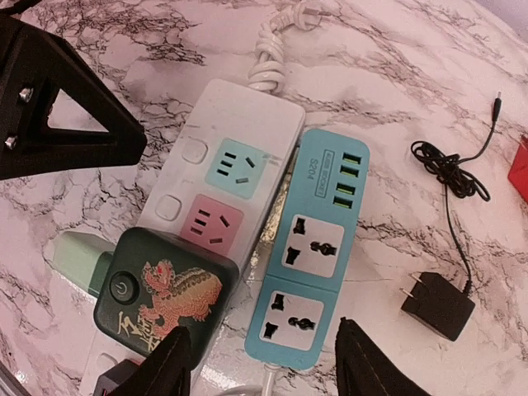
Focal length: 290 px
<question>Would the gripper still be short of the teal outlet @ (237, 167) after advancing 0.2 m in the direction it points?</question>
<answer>Nope</answer>
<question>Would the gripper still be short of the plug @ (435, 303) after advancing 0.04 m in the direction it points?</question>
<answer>Yep</answer>
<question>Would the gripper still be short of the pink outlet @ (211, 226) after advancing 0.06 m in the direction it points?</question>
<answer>Yep</answer>
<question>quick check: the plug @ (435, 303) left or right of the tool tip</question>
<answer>right</answer>
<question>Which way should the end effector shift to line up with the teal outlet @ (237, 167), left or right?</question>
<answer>left</answer>
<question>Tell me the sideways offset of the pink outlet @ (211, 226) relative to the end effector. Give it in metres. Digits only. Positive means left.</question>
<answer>+0.030</answer>
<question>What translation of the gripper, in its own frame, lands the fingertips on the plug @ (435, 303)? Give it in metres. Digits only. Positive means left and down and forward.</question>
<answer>(-0.126, +0.054, +0.054)</answer>
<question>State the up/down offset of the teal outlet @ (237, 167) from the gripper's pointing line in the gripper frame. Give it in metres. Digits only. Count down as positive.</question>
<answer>-0.023</answer>
